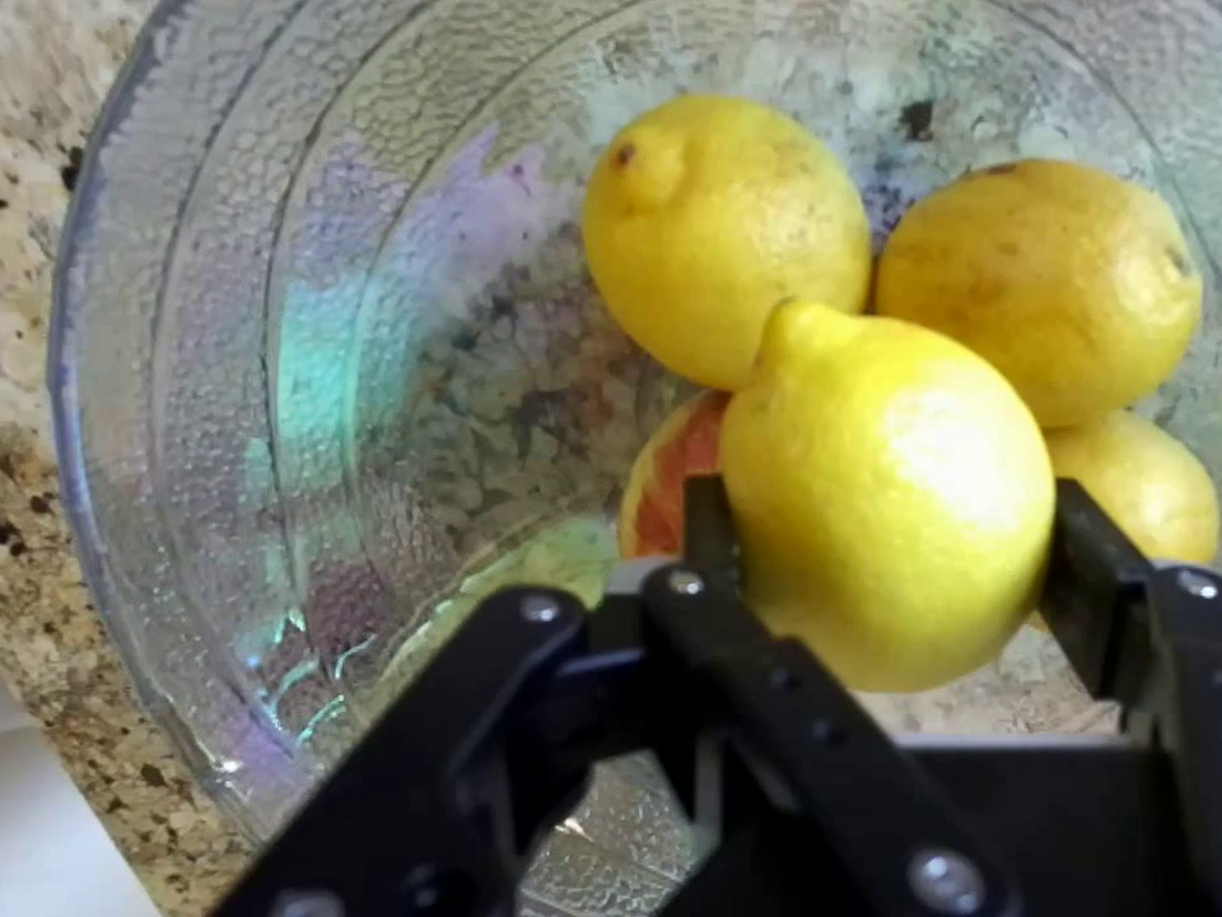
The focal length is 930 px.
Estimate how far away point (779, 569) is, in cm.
15.4
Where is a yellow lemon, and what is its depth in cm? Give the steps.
Location: (1035, 263)
Edge pixels: (933, 194), (1176, 364)
Size in the image = √((1176 - 933)² + (364 - 194)²) = 297 px
Physical size ≈ 6.0 cm
Depth = focal length · physical size / size in the image = 930 · 6.0 / 297 = 18.8 cm
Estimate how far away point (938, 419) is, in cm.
14.8
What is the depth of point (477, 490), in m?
0.302
